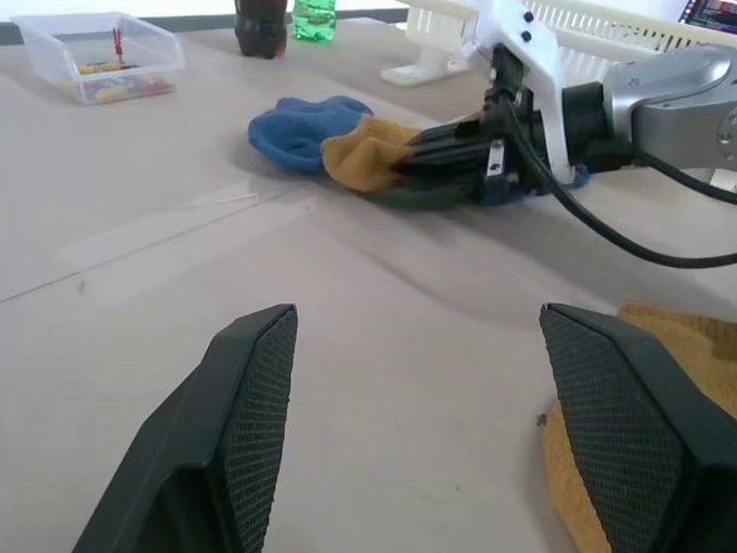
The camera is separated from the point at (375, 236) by 30.0cm.
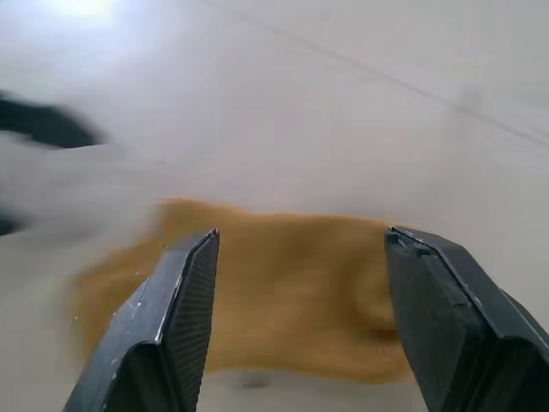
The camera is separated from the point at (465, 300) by 6.3cm.
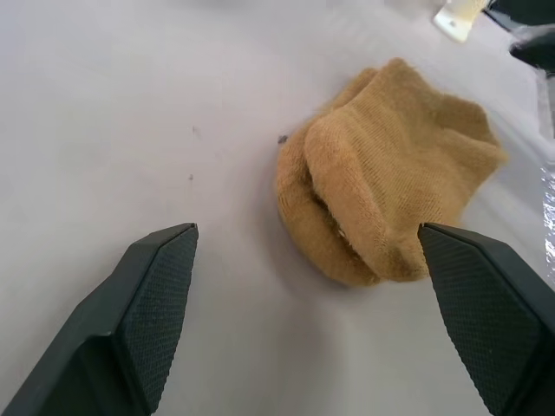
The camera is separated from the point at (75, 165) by 10.7cm.
